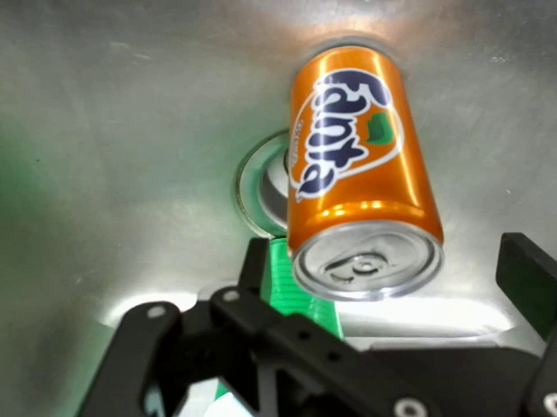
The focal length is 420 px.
Of the two, the Fanta can at column 358, row 150 and the drain at column 263, row 186, which one is farther back?

the drain

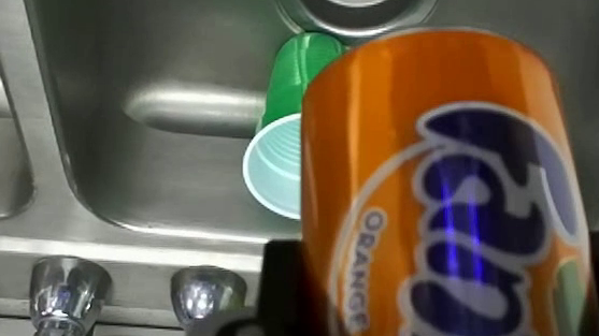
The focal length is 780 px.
Of the two, the spot at column 99, row 116 and the can at column 446, row 193, which one is farther back?

the spot at column 99, row 116

